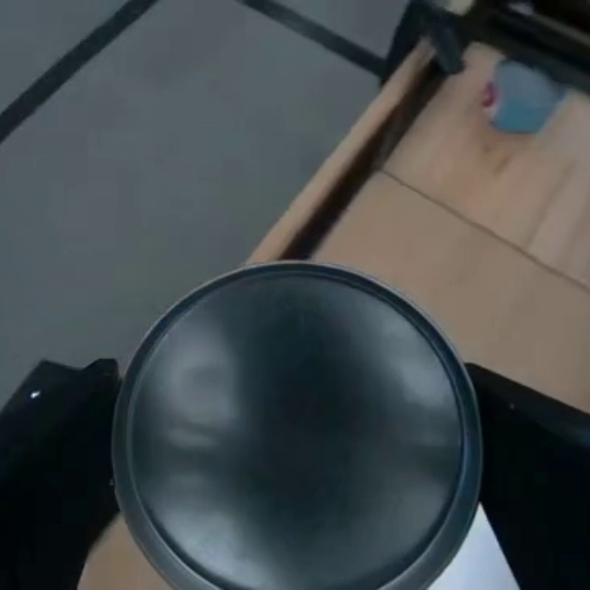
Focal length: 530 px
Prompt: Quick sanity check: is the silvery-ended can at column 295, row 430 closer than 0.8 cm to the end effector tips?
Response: No

